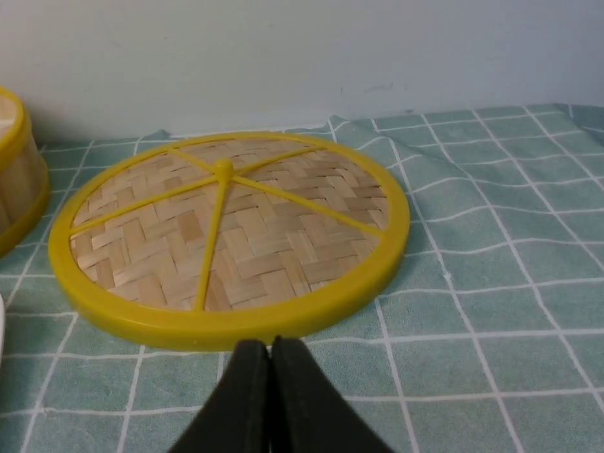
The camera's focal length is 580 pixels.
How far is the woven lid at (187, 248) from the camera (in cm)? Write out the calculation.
True span ≈ 23.9 cm
Edges: (57, 273), (407, 206)
Span in pixels = sqrt((407 - 57)^2 + (273 - 206)^2) = 356 px
Distance = focal length * true span / span in pixels = 580 * 23.9 / 356 = 38.9 cm
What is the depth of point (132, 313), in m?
0.336
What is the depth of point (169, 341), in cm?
33.0
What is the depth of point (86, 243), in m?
0.401
